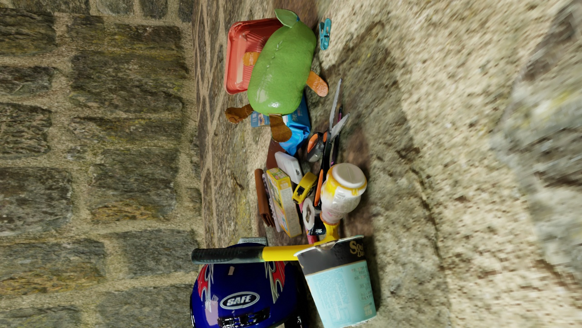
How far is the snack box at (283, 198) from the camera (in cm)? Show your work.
Edges: (275, 167), (292, 237)
Actual size parallel to the image plane ≈ 16.1 cm
Size in pixels = √((292 − 275)² + (237 − 167)²) = 72 px
Focal length ≈ 420 px
Distance = focal length × actual size / size in pixels = 420 × 16.1 / 72 = 93.9 cm
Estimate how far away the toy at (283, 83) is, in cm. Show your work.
Edges: (311, 28), (232, 123)
Actual size parallel to the image plane ≈ 24.3 cm
Size in pixels = √((311 − 232)² + (123 − 28)²) = 124 px
Distance = focal length × actual size / size in pixels = 420 × 24.3 / 124 = 82.3 cm
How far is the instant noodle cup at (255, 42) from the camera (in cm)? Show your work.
Edges: (273, 17), (230, 94)
Actual size parallel to the image plane ≈ 20.0 cm
Size in pixels = √((273 − 230)² + (94 − 17)²) = 88 px
Distance = focal length × actual size / size in pixels = 420 × 20.0 / 88 = 95.5 cm
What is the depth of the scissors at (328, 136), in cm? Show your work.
Edges: (341, 78), (316, 209)
Actual size parallel to the image plane ≈ 23.2 cm
Size in pixels = √((341 − 316)² + (209 − 78)²) = 133 px
Distance = focal length × actual size / size in pixels = 420 × 23.2 / 133 = 73.3 cm
